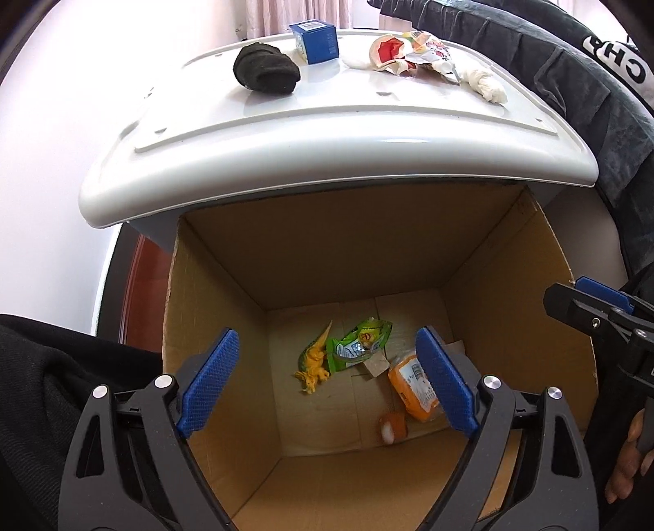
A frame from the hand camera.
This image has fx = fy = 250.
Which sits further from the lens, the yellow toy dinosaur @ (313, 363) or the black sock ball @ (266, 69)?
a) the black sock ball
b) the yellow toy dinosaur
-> b) the yellow toy dinosaur
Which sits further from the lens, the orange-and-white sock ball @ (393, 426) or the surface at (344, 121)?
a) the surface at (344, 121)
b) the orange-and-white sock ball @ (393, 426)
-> b) the orange-and-white sock ball @ (393, 426)
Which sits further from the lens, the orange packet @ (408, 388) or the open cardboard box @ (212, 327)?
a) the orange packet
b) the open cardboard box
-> a) the orange packet
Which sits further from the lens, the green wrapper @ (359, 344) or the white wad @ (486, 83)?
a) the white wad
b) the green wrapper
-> b) the green wrapper
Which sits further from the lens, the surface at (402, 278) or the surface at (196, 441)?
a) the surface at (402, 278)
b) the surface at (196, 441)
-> a) the surface at (402, 278)
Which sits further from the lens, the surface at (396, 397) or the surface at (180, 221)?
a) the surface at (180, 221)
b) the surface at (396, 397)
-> b) the surface at (396, 397)
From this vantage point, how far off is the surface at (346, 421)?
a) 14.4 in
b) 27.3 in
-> a) 14.4 in
